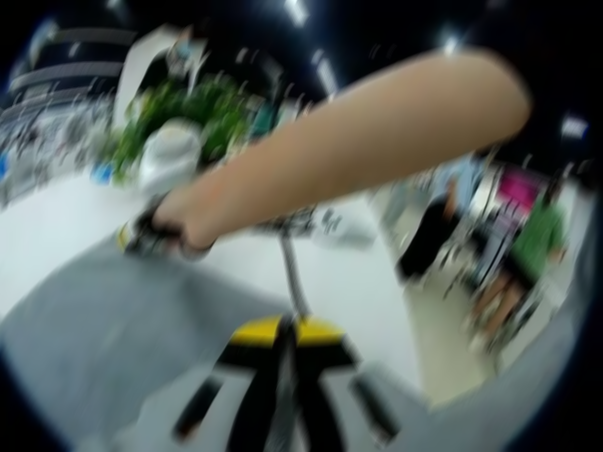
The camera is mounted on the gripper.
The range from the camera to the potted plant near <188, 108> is three hundred seventeen millimetres.
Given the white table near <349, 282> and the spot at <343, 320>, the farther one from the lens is the white table near <349, 282>.
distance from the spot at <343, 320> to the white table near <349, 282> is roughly seventy-seven millimetres
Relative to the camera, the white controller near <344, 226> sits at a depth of three hundred seventy-four millimetres.
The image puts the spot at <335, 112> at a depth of ninety-three millimetres.
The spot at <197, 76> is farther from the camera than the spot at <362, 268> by two thousand two hundred eighteen millimetres.
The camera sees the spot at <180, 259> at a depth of two hundred thirty-eight millimetres.
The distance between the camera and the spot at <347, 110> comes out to eighty-nine millimetres.
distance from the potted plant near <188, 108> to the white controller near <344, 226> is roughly four hundred three millimetres
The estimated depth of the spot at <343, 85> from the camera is three thousand nine hundred eighty-two millimetres.
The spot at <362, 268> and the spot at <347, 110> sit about two hundred eighty-one millimetres from each other.
